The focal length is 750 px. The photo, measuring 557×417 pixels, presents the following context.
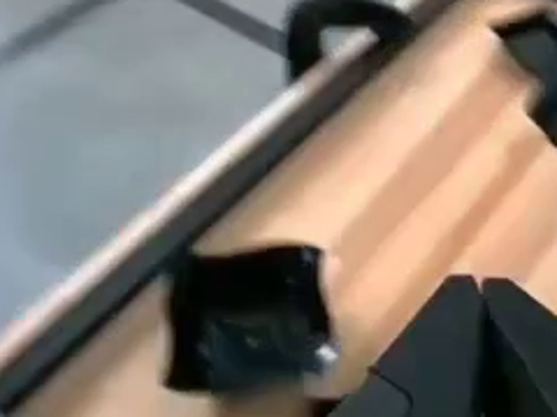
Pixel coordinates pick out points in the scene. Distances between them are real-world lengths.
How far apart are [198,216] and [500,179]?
203mm

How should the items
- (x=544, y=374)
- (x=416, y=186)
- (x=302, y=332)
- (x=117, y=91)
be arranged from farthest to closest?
(x=117, y=91)
(x=416, y=186)
(x=302, y=332)
(x=544, y=374)

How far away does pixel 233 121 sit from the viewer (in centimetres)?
181.2

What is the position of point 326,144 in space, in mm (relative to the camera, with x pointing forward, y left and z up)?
(538, -36, 45)

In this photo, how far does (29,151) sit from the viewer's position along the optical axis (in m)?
1.800

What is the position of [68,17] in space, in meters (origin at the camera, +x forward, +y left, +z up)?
(2.116, 0.543, 0.510)

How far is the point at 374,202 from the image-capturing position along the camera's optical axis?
501 millimetres

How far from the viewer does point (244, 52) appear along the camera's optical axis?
77.84 inches

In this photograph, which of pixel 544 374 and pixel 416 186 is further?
pixel 416 186

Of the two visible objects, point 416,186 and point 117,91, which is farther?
point 117,91

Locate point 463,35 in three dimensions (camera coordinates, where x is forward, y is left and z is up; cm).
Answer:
(60.3, -15.3, 14.3)

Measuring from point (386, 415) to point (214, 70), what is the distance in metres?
1.914

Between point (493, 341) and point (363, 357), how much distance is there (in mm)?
354

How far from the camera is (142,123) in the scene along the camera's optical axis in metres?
1.830

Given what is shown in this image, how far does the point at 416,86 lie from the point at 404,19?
0.056 m

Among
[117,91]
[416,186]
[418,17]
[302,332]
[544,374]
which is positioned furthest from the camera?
[117,91]

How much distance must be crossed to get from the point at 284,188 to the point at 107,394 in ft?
0.556

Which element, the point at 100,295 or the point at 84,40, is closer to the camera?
the point at 100,295

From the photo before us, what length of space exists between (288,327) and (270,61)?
1.568 m

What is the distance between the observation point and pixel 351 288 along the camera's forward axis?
461mm

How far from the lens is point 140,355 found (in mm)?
449

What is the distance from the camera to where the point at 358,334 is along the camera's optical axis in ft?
1.448

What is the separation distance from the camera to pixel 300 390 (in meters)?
0.424
